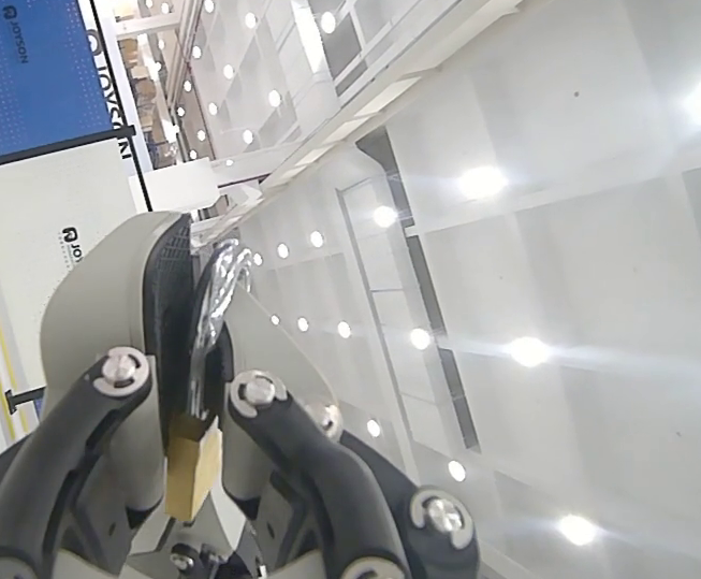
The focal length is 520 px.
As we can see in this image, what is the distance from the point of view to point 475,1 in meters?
4.611

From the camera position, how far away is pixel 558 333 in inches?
207.48

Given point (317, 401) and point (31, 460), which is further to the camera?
point (317, 401)

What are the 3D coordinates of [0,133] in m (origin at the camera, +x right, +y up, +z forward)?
(-2.091, 0.957, 2.657)

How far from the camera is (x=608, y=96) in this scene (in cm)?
462.3

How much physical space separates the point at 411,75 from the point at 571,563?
4.949m

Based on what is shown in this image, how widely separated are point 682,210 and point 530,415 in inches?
88.95

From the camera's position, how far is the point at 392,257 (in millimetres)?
6399

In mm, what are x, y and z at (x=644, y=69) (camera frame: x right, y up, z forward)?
(2216, 1683, 4442)

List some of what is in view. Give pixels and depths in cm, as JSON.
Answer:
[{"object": "lock", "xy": [190, 474], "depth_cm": 11.3}]

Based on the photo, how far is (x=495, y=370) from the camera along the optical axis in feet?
18.897

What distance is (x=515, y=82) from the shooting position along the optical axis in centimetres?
503.5

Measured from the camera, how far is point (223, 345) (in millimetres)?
109

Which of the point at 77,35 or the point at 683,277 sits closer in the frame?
the point at 77,35

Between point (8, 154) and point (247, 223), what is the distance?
17.627 ft

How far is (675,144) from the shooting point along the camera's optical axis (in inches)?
174.17

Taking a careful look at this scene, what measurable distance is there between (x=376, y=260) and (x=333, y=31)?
2669mm

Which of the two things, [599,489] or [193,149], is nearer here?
[599,489]
